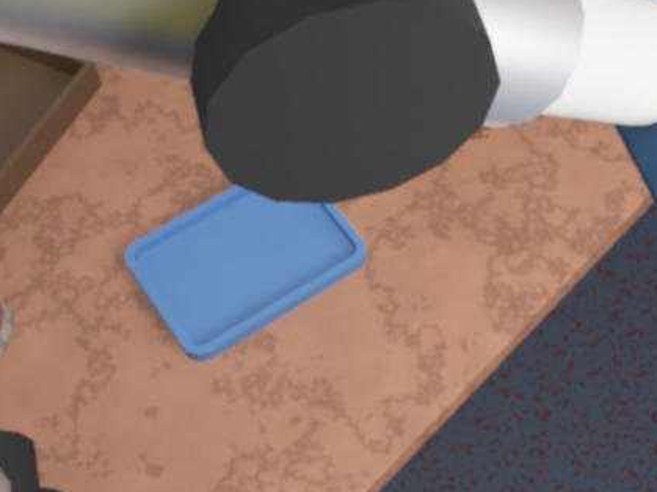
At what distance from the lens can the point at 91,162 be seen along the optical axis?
83.3 cm

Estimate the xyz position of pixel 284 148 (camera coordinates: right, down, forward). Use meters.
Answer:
(-0.010, -0.021, 0.229)

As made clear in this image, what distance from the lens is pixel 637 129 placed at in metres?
0.337

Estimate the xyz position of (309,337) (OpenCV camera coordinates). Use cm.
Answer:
(-1.3, 6.5, 74.2)

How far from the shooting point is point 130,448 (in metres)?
0.707

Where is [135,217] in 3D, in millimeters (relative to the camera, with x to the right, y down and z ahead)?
(-147, -22, 804)

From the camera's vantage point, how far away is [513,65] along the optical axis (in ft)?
0.842

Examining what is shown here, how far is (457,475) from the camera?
1349 millimetres

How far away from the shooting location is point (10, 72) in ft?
2.893

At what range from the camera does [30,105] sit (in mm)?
862

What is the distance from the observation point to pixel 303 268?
30.25 inches

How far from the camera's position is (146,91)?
34.16 inches
